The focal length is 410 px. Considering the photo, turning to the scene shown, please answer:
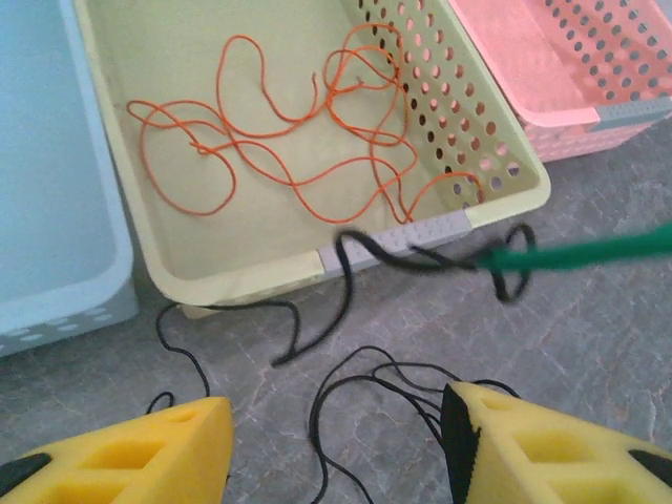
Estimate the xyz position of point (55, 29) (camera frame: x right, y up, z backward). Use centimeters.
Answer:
(-18.2, 14.7, -27.0)

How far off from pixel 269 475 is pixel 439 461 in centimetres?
9.7

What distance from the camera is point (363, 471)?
22.2cm

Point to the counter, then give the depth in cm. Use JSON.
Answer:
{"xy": [609, 348], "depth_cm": 29.8}

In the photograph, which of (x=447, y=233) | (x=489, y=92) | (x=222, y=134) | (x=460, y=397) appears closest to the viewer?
(x=460, y=397)

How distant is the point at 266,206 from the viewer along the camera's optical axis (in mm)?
263

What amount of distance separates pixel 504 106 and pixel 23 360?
0.290 m

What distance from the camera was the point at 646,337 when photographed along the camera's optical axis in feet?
1.020

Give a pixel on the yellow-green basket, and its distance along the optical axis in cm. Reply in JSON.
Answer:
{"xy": [420, 225], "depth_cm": 19.0}

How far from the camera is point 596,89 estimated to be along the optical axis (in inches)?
15.26

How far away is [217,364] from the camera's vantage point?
8.79 inches

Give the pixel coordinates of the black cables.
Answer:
[360,378]

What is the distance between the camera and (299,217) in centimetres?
26.6

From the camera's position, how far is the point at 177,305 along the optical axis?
0.228 m

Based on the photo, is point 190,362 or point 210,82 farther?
point 210,82

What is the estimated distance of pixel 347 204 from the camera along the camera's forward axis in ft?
0.917

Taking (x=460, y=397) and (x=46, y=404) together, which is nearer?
(x=460, y=397)

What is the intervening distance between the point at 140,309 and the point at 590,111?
0.969 feet

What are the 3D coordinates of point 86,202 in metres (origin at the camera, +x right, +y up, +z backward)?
(-0.139, 0.029, -0.233)

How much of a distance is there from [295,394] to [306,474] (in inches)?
1.59
